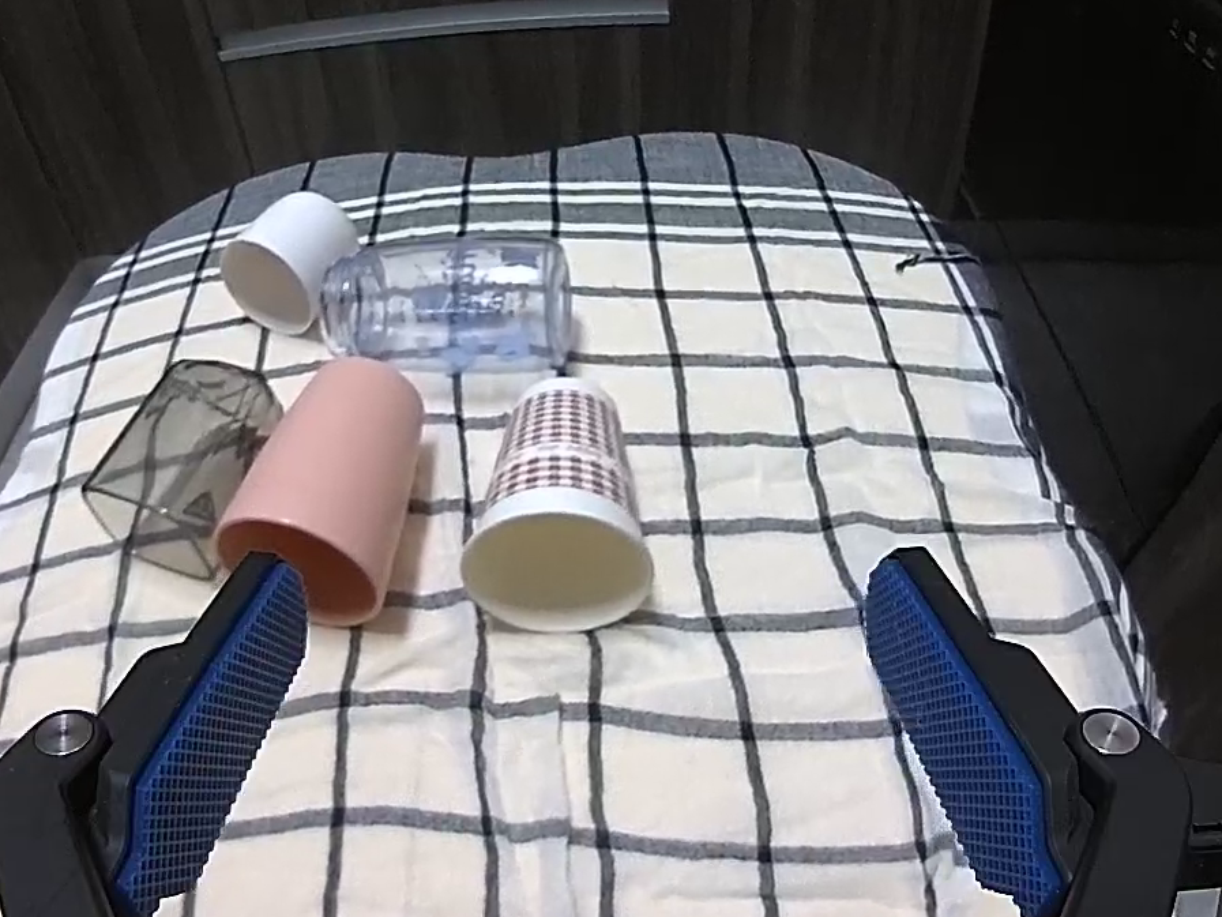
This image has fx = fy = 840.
Is the checkered paper cup at <553, 553> too wide for a 30mm grip? Answer: yes
To get to the pink cup at <326, 492>, what vertical direction in the photo does the white cup at <281, 258> need to move in? Answer: down
To reach the white cup at <281, 258>, does the checkered paper cup at <553, 553> need to go left or right, judging by the image? Answer: left
